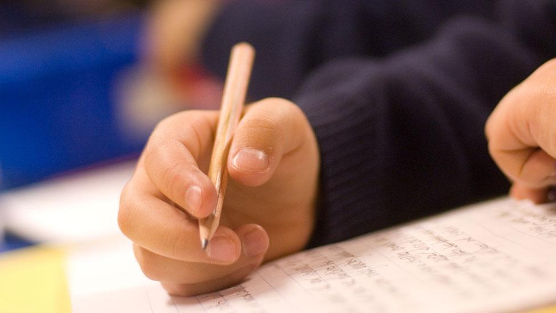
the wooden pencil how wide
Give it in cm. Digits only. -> 0.7
